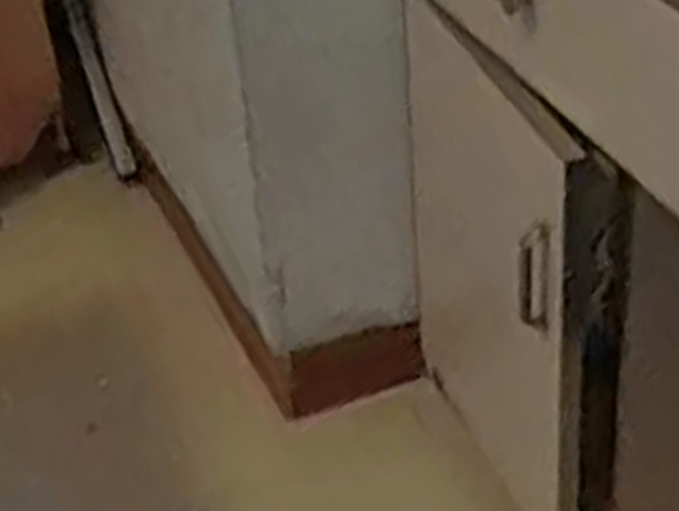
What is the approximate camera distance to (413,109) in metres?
1.607

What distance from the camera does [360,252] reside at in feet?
5.654

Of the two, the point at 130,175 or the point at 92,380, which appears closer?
the point at 92,380

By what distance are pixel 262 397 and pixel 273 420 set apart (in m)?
0.030

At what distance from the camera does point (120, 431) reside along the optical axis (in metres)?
1.670

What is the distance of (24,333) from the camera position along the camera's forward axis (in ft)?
5.625

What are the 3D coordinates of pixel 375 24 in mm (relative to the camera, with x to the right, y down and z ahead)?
(40, -259, 1569)

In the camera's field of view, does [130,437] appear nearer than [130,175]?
Yes

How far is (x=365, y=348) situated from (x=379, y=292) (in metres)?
0.076

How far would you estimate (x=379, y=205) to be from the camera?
171.3cm

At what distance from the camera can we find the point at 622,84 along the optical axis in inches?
58.18

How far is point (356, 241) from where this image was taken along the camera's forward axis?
1.723 m

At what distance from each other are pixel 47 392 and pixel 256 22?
0.498 meters

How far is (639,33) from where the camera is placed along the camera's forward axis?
1473 millimetres

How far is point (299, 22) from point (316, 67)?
0.072 m

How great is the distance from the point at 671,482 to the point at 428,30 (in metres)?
0.552

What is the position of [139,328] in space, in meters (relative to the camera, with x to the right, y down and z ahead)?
(-0.236, 0.086, 1.714)

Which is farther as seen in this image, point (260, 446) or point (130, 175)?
point (130, 175)

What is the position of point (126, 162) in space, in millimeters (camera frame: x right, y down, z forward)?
(-280, -124, 1897)

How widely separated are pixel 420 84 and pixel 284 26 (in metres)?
0.167

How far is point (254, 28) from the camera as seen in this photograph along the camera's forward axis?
1.558 meters
